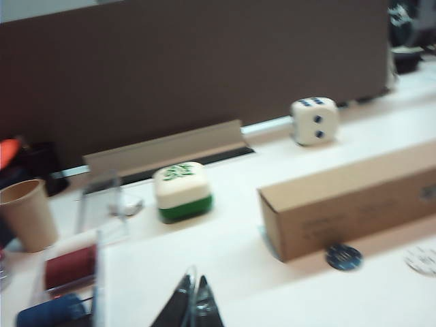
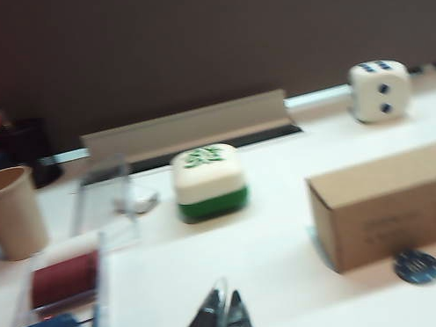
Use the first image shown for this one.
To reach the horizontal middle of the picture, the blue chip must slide left.
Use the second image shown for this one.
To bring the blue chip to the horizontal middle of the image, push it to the left.
